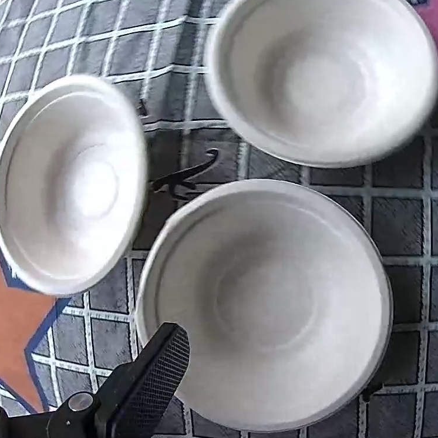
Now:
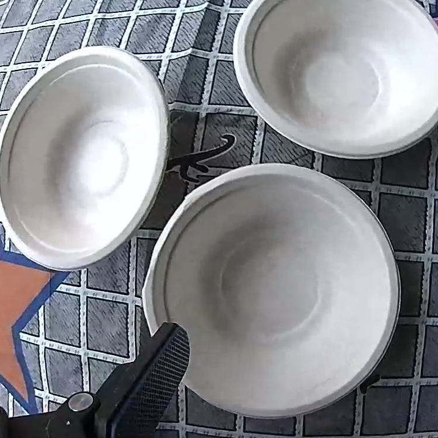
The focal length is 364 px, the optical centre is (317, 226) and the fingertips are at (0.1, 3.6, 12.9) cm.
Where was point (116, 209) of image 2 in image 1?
[108, 233]
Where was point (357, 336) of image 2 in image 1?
[352, 346]
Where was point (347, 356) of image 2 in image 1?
[343, 366]
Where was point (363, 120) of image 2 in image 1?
[351, 121]
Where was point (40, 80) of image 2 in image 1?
[27, 111]
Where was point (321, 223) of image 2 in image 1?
[308, 236]
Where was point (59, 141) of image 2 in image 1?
[53, 167]
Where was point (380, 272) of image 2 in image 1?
[371, 281]
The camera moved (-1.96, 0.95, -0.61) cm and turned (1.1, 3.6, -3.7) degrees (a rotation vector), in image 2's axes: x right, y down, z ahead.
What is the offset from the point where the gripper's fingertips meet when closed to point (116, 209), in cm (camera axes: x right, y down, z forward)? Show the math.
In image 1: (108, 233)
Lens distortion: too large to triangulate
Estimated depth ≈ 20.0 cm
Right of the camera ≈ -12.4 cm
Down from the camera ≈ -1.0 cm
From the fingertips = (right, down, depth) - fingertips = (-12.4, -1.0, 20.0) - (0.1, 3.6, 12.9) = (-12.5, -4.6, 7.1) cm
Between the fingers? no
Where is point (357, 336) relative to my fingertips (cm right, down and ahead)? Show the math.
In image 1: (352, 346)
Lens distortion: small
Corrected for the turn = (352, 346) rotated by (-1.1, -3.6, 3.7) degrees = (321, 355)
Parallax in x = 321 - 357 = -36 px
Pixels from centre = 321 - 317 = 4 px
Depth = (focal length · move right - pixels from centre · move ahead) / parallax = (364 · (-1.96) - 4 · (-0.61)) / (-36) = (-713.44 - (-2.44)) / (-36) = -711 / (-36) = 19.8 cm
Right of the camera ≈ 2.3 cm
Down from the camera ≈ 6.2 cm
From the fingertips = (right, down, depth) - fingertips = (2.3, 6.2, 19.8) - (0.1, 3.6, 12.9) = (2.2, 2.6, 6.9) cm
Between the fingers? no
